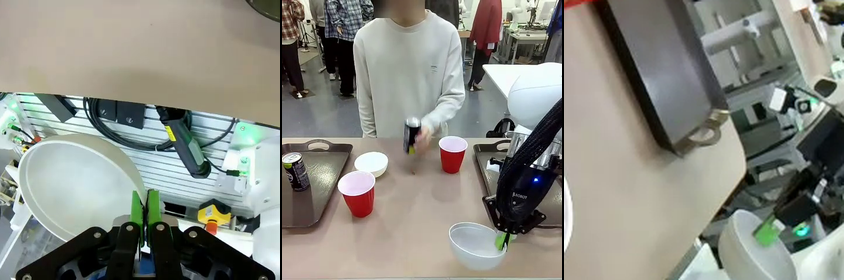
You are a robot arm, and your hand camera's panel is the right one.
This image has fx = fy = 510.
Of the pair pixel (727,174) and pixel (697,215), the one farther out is pixel (727,174).
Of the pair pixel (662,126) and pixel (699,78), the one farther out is pixel (699,78).
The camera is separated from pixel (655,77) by 739 millimeters.
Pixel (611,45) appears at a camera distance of 712 millimeters.
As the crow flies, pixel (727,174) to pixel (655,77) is 292 millimeters.
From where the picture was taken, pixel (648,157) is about 715 millimeters away.
